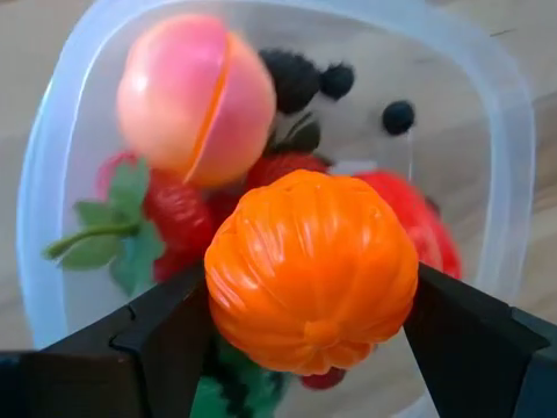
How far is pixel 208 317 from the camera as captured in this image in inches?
3.78

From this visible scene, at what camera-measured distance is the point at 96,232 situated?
10.7 centimetres

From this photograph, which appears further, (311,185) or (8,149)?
(8,149)

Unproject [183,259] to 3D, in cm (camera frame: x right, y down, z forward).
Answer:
(-2.6, 1.4, 10.5)

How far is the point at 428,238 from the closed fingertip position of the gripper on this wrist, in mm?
40

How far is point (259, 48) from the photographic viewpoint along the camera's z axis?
16.1 cm

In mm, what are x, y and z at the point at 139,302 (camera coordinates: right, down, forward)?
(-28, 19, 76)

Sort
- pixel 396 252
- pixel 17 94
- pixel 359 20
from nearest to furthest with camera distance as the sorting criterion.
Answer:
1. pixel 396 252
2. pixel 17 94
3. pixel 359 20

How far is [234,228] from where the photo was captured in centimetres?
8.5

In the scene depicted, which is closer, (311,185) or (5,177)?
(311,185)

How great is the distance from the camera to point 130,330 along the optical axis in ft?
0.210

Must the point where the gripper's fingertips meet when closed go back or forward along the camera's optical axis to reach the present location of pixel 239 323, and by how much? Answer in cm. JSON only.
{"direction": "back", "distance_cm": 3.0}

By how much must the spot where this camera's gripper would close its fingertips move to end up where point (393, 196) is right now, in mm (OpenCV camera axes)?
(28, -24, 15)

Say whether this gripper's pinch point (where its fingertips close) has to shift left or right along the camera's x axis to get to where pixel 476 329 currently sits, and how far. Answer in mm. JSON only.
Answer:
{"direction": "right", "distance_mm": 27}

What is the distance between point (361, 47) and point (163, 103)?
113 mm

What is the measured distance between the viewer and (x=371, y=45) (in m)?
0.176

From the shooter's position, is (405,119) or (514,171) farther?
(514,171)

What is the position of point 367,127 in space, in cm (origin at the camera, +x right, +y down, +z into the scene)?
(4.2, -3.9, 17.7)

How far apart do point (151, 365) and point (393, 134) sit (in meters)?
0.153

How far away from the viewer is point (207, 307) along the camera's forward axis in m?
0.095

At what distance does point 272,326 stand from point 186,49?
0.075 meters

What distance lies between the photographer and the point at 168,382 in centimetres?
7.1

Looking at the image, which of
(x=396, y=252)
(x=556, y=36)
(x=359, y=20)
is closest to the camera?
(x=396, y=252)

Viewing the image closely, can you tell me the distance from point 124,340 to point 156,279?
0.152 ft

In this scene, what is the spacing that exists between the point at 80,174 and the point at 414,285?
0.409ft

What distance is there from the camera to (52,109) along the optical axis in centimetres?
14.1

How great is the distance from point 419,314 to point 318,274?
33mm
